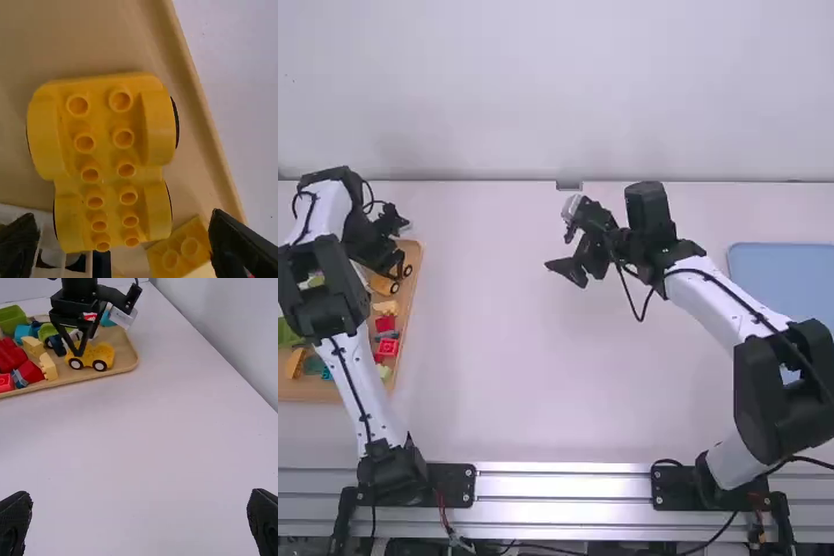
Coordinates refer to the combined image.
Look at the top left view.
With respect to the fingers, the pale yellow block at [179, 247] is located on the right.
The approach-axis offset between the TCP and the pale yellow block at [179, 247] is 3.1cm.
